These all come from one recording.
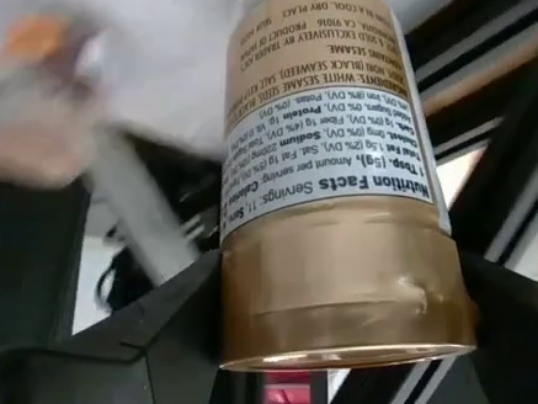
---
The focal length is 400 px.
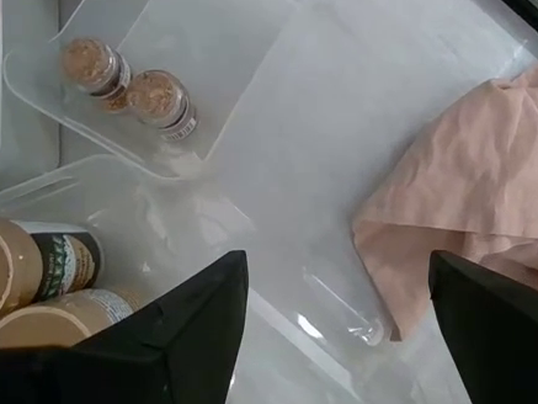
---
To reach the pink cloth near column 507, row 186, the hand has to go right.
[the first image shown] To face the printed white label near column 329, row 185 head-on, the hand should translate 0.6 cm to the left and 2.8 cm up.
